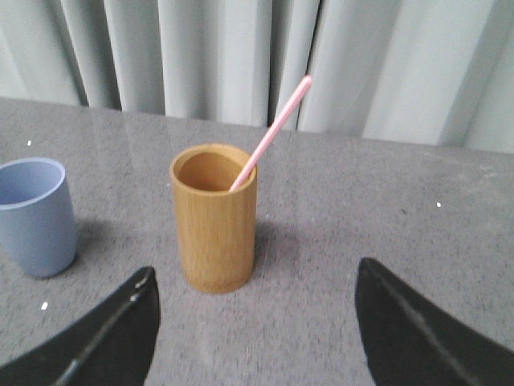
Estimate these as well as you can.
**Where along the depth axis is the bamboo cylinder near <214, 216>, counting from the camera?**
Approximately 33.8 cm.

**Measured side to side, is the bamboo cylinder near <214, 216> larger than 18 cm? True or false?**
false

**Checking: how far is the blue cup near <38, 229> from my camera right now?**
Maybe 36.7 cm.

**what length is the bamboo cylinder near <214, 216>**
14.9 cm.

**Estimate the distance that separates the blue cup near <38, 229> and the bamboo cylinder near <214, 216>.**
16.8 cm

